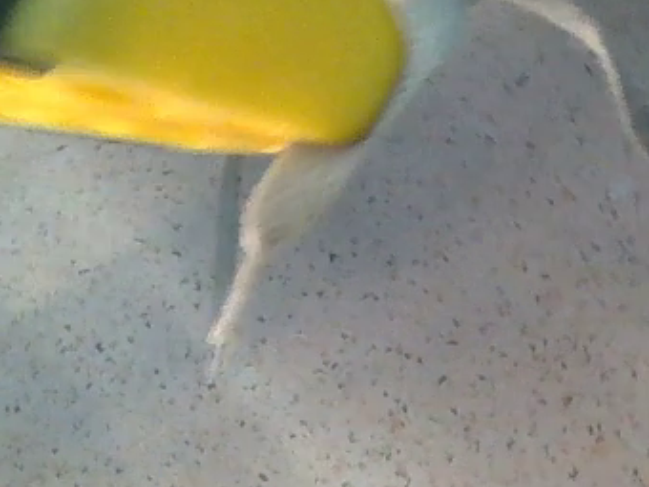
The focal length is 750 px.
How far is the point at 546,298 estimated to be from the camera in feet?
0.865

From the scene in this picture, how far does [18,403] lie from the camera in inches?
14.59

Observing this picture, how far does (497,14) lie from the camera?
0.318 metres

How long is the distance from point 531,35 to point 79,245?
23.7 cm

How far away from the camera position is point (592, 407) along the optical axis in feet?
0.795

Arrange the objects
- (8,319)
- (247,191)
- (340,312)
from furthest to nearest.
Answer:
(8,319) > (247,191) > (340,312)

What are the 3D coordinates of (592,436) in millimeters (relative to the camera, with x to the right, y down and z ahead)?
(90, 65, 239)

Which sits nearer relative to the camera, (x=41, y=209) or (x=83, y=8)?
(x=83, y=8)

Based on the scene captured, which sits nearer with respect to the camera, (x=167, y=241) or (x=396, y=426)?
(x=396, y=426)

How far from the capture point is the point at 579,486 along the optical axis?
235 mm

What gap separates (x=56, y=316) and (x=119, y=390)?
60mm

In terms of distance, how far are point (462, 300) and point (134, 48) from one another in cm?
22.3

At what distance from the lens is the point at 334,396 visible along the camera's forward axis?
29.1 centimetres

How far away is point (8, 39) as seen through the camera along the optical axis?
0.069 m

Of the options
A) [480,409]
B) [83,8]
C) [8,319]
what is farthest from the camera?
[8,319]

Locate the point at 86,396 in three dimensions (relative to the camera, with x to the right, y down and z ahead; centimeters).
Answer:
(-10.8, 7.0, 35.2)

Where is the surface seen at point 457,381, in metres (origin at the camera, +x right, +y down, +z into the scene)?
(0.049, 0.051, 0.269)

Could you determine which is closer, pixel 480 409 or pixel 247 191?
pixel 480 409

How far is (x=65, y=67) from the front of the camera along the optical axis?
0.070 meters

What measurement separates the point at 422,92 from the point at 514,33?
1.76 inches

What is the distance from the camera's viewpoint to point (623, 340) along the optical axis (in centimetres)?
24.5

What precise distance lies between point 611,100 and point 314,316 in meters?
0.145

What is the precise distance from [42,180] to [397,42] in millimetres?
366
